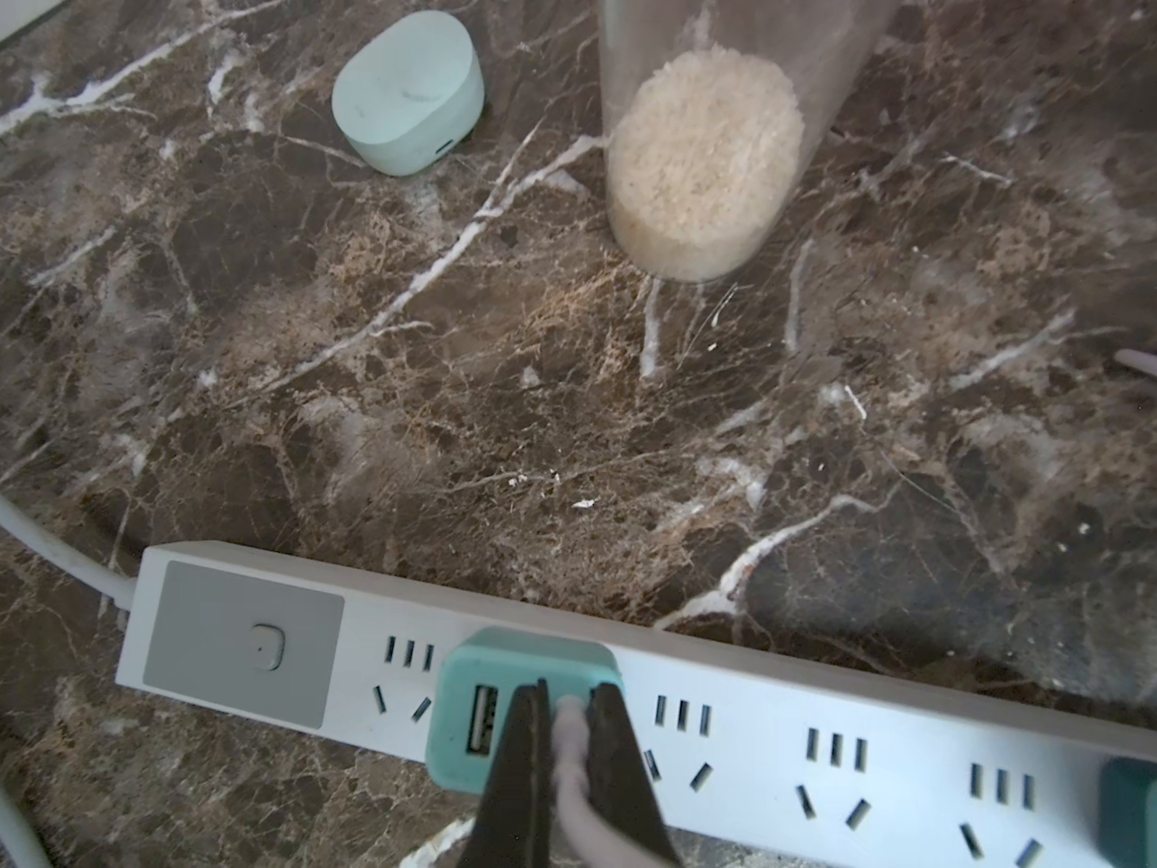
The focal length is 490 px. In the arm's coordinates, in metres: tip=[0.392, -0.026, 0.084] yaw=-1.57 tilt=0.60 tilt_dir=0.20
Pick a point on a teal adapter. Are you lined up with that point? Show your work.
Teal adapter: pixel (500, 661)
Spot straight below the gripper: (564, 707)
Gap right in the picture ≈ -0.016 m
Gap up in the picture ≈ 0.004 m
Picture right, in the arm's axes = (cos(yaw), sin(yaw)) = (cos(-1.57), sin(-1.57)) = (0.001, -1.000)
Picture up, in the arm's axes = (-sin(yaw), cos(yaw)) = (1.000, 0.001)
Move = gap right · picture right + gap up · picture up = -0.016 · (0.001, -1.000) + 0.004 · (1.000, 0.001) = (0.004, 0.016) m
New position = tip + move = (0.392, -0.026) + (0.004, 0.016) = (0.396, -0.010) m
Length of the move = √(0.004² + 0.016²) = 0.016 m
Lined up (within 0.02 m)? 0.016 < 0.02, so yes
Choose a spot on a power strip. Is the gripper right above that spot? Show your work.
Power strip: pixel (798, 757)
Spot straight below the gripper: (564, 707)
Gap right in the picture ≈ 0.059 m
Gap up in the picture ≈ -0.029 m
Picture right, in the arm's axes = (cos(yaw), sin(yaw)) = (cos(-1.57), sin(-1.57)) = (0.001, -1.000)
Picture up, in the arm's axes = (-sin(yaw), cos(yaw)) = (1.000, 0.001)
Move = gap right · picture right + gap up · picture up = 0.059 · (0.001, -1.000) + (-0.029) · (1.000, 0.001) = (-0.029, -0.059) m
New position = tip + move = (0.392, -0.026) + (-0.029, -0.059) = (0.363, -0.085) m
Length of the move = √((-0.029)² + (-0.059)²) = 0.066 m
Lined up (within 0.02 m)? 0.066 ≥ 0.02, so no
